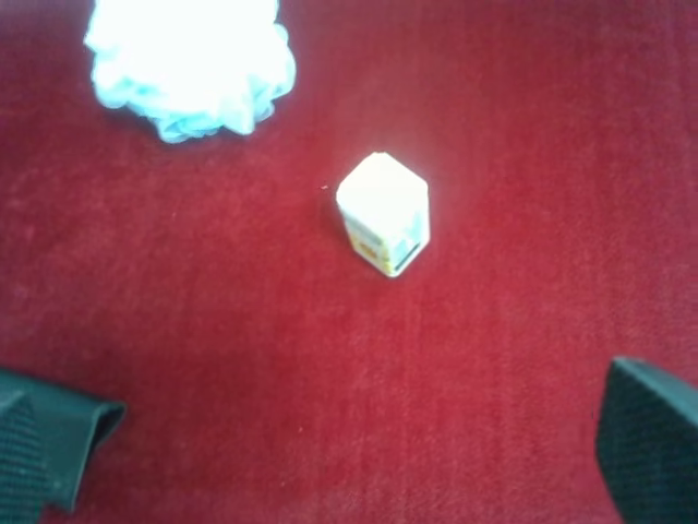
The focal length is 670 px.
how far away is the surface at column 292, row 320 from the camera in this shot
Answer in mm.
456
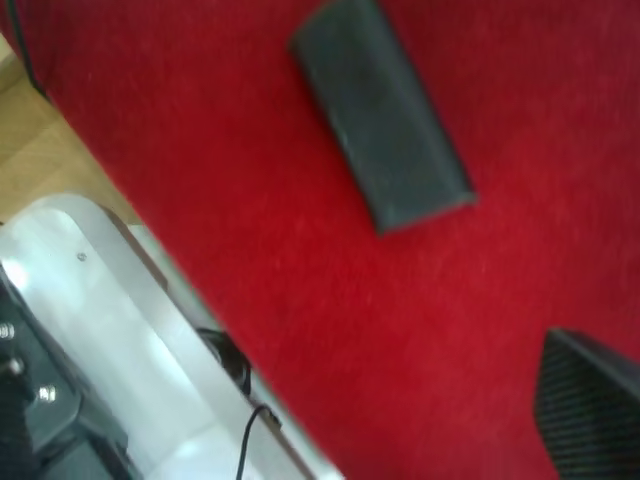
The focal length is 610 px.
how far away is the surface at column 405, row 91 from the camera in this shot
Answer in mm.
395
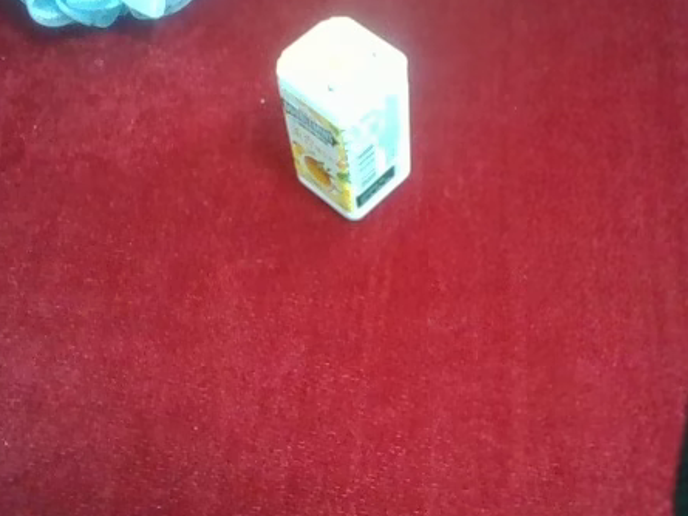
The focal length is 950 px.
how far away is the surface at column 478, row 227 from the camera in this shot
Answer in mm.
427
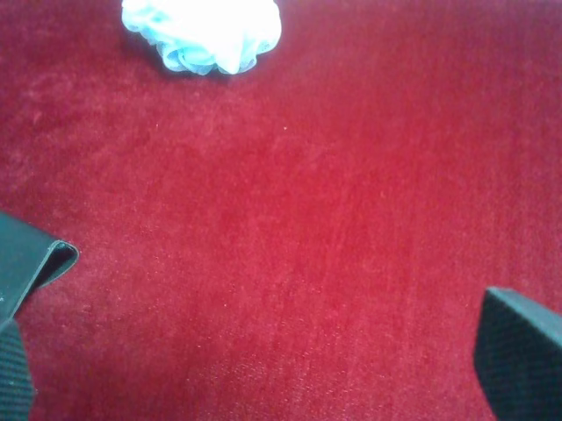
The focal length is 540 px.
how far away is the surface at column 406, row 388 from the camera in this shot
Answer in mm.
354
